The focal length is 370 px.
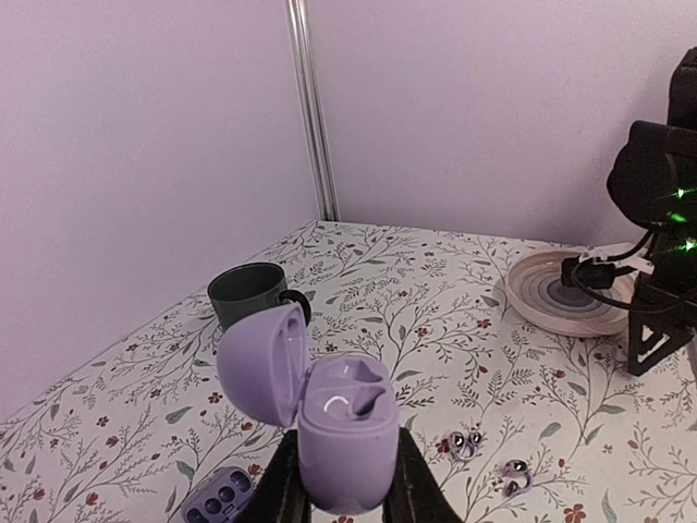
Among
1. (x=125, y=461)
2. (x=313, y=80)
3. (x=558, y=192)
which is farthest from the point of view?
(x=313, y=80)

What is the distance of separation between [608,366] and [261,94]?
2.304ft

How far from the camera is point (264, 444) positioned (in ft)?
0.98

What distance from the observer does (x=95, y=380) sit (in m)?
0.40

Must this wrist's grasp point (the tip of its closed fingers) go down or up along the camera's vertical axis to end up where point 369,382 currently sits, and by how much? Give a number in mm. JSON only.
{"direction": "up", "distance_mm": 22}

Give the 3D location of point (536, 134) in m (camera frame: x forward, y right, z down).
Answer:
(0.554, 0.326, -0.209)

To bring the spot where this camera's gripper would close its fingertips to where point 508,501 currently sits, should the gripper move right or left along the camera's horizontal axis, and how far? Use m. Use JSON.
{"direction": "right", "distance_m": 0.118}

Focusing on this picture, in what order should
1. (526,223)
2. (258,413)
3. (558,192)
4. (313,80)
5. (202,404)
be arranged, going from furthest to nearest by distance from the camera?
1. (313,80)
2. (526,223)
3. (558,192)
4. (202,404)
5. (258,413)

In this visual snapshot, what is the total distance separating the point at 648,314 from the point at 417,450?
0.939ft

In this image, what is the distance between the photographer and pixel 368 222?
83.5 cm

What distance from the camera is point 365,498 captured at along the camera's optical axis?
0.06 m

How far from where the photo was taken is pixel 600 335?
1.078 ft

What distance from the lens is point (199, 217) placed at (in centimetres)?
58.7

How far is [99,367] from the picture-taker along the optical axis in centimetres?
42.1

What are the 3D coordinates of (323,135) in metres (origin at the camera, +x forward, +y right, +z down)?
(0.792, -0.048, -0.268)

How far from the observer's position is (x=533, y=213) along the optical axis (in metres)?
0.61

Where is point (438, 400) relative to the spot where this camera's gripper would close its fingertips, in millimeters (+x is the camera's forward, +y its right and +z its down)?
(227, 86, 82)

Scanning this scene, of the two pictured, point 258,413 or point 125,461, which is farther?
point 125,461

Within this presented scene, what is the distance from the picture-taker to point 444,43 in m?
0.57

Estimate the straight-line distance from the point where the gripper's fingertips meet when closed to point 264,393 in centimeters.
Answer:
4.3

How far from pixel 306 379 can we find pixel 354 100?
28.61 inches

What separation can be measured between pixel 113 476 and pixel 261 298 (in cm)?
24.1

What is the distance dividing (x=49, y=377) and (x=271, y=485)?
0.52 metres

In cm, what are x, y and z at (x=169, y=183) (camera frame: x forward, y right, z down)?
(52.7, -27.4, -11.4)

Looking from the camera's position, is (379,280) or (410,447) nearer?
(410,447)

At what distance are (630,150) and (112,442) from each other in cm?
52.4

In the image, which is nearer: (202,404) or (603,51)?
(202,404)
